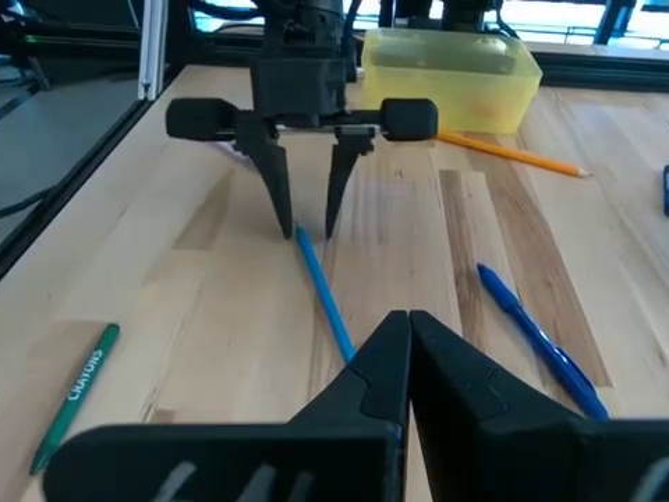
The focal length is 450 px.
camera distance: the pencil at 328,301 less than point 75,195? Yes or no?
Yes

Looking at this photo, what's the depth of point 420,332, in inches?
3.5 inches

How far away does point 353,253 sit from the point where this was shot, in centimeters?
34.2 centimeters

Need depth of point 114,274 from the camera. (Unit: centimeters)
32.7 centimeters

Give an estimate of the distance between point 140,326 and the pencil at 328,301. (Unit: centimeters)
11.9 centimeters

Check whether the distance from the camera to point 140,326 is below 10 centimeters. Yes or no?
No

